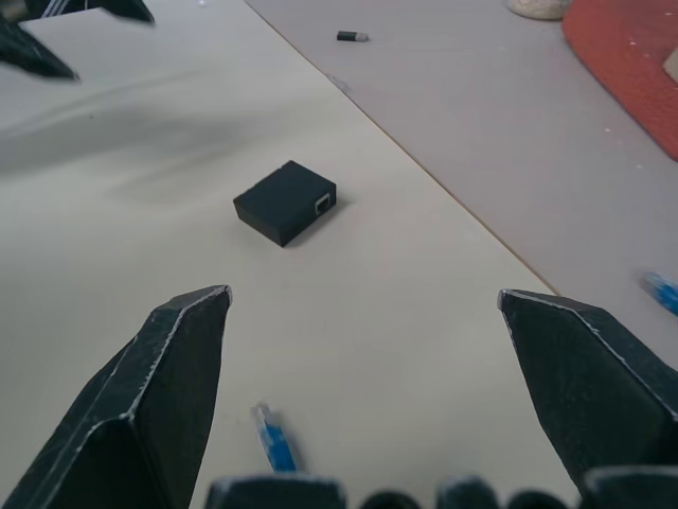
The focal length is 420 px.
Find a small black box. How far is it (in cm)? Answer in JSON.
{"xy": [292, 196], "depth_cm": 27.2}
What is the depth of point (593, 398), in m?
0.068
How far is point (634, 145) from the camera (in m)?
0.331
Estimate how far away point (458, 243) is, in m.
0.265
